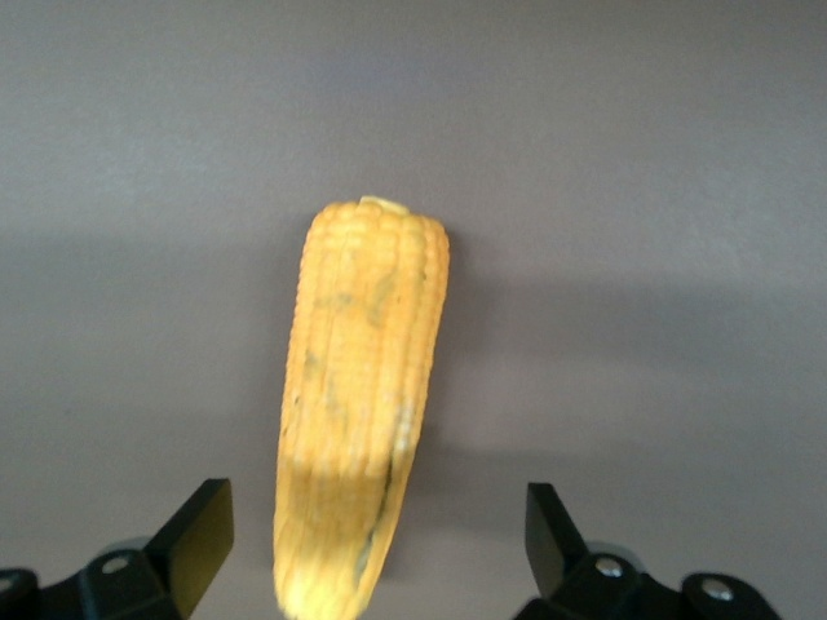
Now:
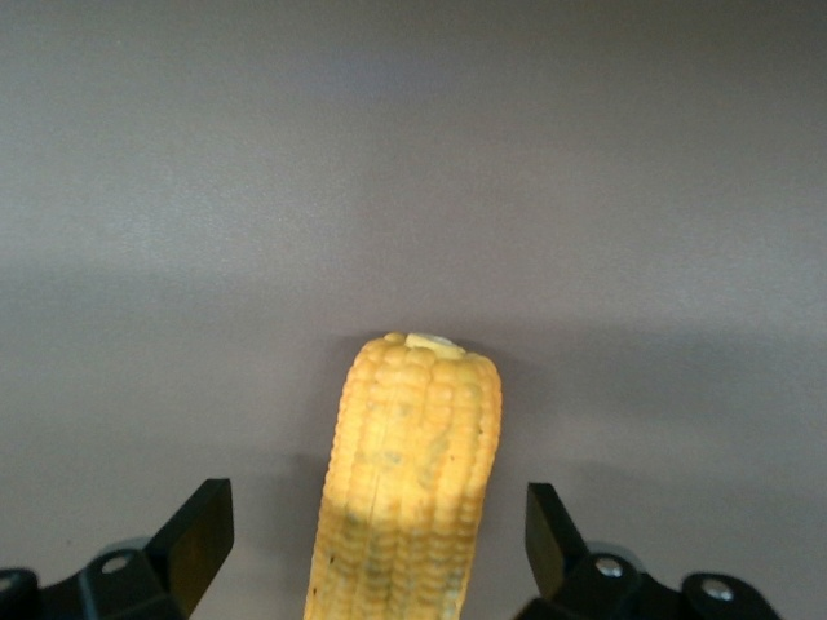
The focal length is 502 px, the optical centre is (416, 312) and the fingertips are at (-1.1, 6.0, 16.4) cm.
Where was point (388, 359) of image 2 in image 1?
[339, 214]
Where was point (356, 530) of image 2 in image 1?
[315, 369]
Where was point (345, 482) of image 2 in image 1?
[306, 329]
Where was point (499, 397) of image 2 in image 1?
[444, 250]
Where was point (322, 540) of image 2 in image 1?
[289, 387]
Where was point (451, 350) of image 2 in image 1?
[398, 208]
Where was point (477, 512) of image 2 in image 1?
[425, 354]
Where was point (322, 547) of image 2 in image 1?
[289, 392]
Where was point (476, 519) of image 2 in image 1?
[424, 362]
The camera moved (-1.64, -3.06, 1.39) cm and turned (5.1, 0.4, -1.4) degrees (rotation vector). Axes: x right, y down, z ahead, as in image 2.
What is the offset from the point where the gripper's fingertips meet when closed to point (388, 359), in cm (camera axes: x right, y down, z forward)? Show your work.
Same point in image 1: (339, 214)
Lens distortion: small
Without the rotation = (339, 214) rotated by (-5.1, -0.4, 1.4) degrees = (338, 258)
Parallax in y = 258 - 359 = -101 px
Pixels from centre = 258 - 312 = -54 px
Depth = (focal length · move down - pixels from centre · move ahead) / parallax = (502 · (-3.06) - (-54) · 1.39) / (-101) = (-1536.12 - (-75.06)) / (-101) = -1461.06 / (-101) = 14.5 cm
Right of the camera = (x - centre x) · depth / focal length = (388 - 416) · 14.5 / 502 = -0.8 cm
Down from the camera = (y - centre y) · depth / focal length = (359 - 312) · 14.5 / 502 = 1.4 cm
From the fingertips = (right, down, depth) - fingertips = (-0.8, 1.4, 14.5) - (-1.1, 6.0, 16.4) = (0.3, -4.6, -1.9) cm
Between the fingers? no
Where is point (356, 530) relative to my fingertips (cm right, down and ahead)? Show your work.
Same point in image 1: (315, 369)
Lens distortion: small
Without the rotation = (315, 369) rotated by (-5.1, -0.4, 1.4) degrees = (308, 412)
Parallax in y = 412 - 530 = -118 px
Pixels from centre = 412 - 312 = 100 px
Depth = (focal length · move down - pixels from centre · move ahead) / parallax = (502 · (-3.06) - 100 · 1.39) / (-118) = (-1536.12 - 139) / (-118) = -1675.12 / (-118) = 14.2 cm
Right of the camera = (x - centre x) · depth / focal length = (356 - 416) · 14.2 / 502 = -1.7 cm
Down from the camera = (y - centre y) · depth / focal length = (530 - 312) · 14.2 / 502 = 6.2 cm
From the fingertips = (right, down, depth) - fingertips = (-1.7, 6.2, 14.2) - (-1.1, 6.0, 16.4) = (-0.6, 0.2, -2.2) cm
Between the fingers? yes
